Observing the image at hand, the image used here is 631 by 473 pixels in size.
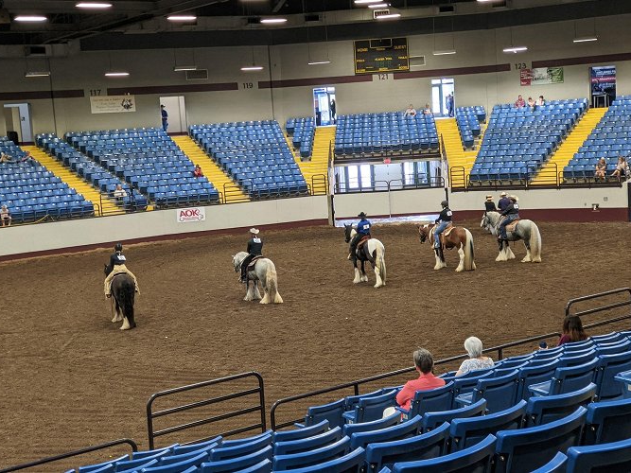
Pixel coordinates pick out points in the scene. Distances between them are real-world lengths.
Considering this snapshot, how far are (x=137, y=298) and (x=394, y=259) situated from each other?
7758mm

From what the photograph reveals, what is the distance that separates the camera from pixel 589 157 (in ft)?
104

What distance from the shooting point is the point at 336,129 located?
3953 centimetres

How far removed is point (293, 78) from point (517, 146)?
1246 cm

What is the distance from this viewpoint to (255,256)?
1801cm

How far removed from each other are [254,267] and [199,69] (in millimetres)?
23213

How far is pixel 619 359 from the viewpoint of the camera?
774 centimetres

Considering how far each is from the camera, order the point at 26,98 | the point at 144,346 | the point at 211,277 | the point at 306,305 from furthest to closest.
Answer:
the point at 26,98 → the point at 211,277 → the point at 306,305 → the point at 144,346

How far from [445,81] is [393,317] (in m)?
26.7

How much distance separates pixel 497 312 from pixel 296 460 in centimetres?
1090

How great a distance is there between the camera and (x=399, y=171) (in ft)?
126

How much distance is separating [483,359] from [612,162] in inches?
973

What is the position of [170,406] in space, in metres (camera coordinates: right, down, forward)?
(-2.15, 2.52, 11.38)

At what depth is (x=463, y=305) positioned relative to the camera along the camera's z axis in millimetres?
16514

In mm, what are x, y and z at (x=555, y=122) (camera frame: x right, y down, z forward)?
(11225, -5325, 35751)

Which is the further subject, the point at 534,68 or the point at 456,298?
the point at 534,68

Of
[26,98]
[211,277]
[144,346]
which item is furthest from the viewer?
[26,98]

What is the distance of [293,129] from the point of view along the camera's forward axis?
39.3 metres

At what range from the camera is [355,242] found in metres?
19.7

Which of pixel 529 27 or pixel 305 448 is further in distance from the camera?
pixel 529 27

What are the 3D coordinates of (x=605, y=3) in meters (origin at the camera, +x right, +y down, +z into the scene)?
(13.66, -10.97, 35.99)

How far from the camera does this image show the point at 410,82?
4004 cm

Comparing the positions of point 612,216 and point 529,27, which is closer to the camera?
point 612,216
